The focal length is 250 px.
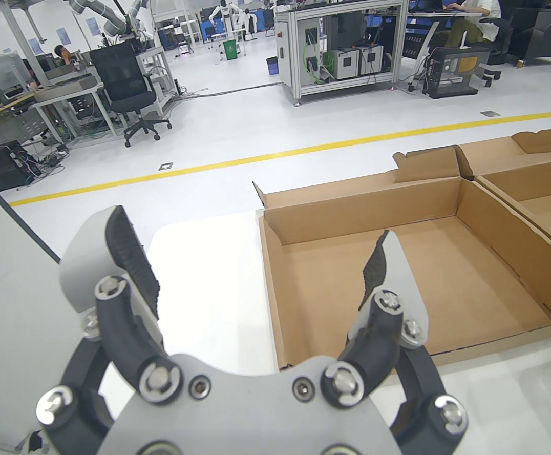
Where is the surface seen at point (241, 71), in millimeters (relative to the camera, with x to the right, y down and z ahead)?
(-607, -2863, 4306)

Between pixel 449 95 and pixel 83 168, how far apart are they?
4.010 m

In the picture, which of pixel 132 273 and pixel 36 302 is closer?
pixel 132 273

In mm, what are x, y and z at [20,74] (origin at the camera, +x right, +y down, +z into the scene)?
(-3322, -2003, 2583)

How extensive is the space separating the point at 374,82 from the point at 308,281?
328.4cm

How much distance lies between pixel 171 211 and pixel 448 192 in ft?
5.395

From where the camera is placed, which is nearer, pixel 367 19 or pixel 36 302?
pixel 36 302

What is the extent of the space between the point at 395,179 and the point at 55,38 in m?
5.211

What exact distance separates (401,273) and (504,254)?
0.346 meters

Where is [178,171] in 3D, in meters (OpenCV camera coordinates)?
(-0.857, -0.499, 2.088)

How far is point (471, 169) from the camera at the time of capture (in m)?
0.386

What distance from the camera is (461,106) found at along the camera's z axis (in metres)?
2.398

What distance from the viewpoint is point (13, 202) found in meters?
2.083

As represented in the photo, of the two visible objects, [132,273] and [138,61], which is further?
[138,61]

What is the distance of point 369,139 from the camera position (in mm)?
2116

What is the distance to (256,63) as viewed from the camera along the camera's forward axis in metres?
4.579

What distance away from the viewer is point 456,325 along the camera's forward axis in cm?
28.7

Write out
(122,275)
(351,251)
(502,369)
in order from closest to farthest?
(122,275) < (502,369) < (351,251)

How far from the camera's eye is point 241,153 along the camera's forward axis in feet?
7.178

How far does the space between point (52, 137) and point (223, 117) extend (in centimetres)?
250.8

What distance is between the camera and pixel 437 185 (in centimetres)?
38.8

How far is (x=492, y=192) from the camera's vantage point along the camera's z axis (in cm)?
35.0

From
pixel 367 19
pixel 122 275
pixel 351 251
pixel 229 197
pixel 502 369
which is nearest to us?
pixel 122 275
